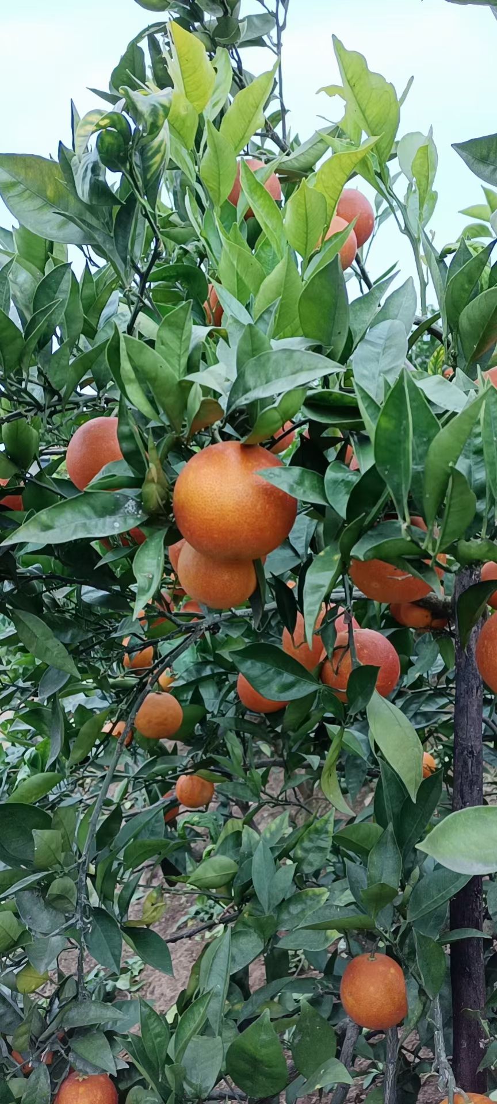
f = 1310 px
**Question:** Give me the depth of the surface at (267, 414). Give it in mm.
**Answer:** 806 mm.

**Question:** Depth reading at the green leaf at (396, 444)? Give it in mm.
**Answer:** 757 mm.

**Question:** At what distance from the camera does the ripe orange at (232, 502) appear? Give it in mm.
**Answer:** 804 mm.

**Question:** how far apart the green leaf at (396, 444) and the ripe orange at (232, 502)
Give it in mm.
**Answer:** 111 mm.

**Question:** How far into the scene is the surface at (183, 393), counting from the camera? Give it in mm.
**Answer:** 816 mm.

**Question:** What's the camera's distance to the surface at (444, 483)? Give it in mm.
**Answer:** 761 mm.

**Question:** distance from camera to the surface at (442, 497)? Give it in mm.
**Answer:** 767 mm.

